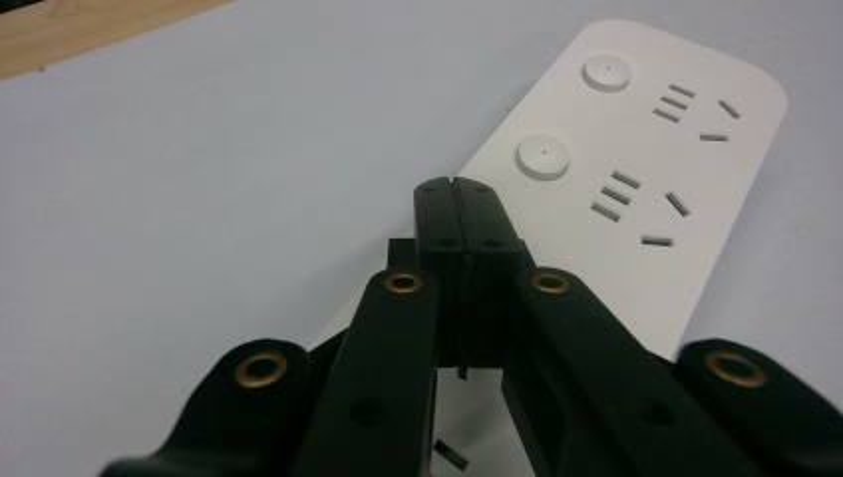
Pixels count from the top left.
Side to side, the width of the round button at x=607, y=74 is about 0.6 in.
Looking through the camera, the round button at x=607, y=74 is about 5.3 in away.
